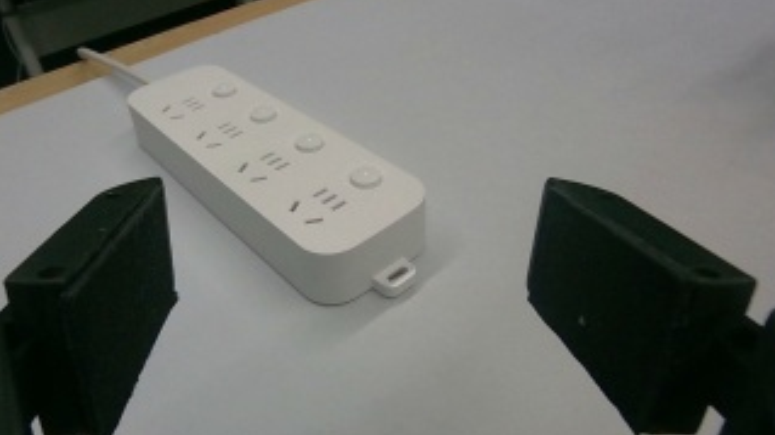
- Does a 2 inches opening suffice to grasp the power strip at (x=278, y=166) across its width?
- No
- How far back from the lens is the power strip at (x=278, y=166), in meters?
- 0.26 meters
